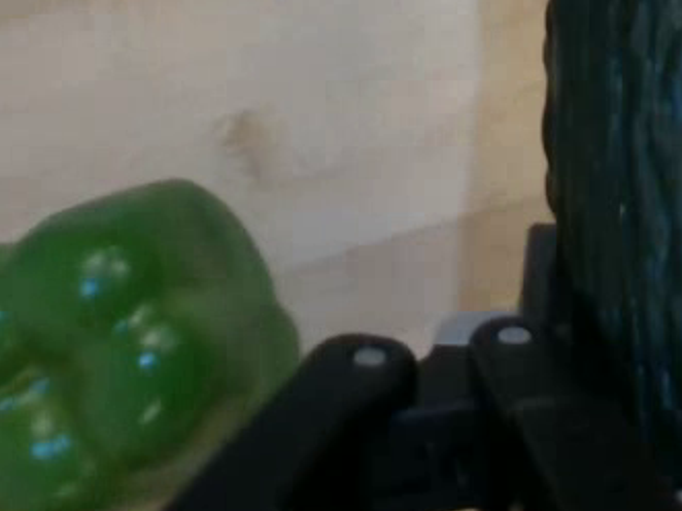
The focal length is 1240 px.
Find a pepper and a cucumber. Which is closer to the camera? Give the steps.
Pepper: at (95, 353), depth: about 24.4 cm
Cucumber: at (662, 62), depth: about 14.9 cm
Comparison: 14.9 < 24.4
Closer: cucumber
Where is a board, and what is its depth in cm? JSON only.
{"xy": [180, 62], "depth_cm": 35.7}
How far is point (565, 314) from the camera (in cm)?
15.6
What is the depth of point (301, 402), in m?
0.13
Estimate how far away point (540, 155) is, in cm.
33.7
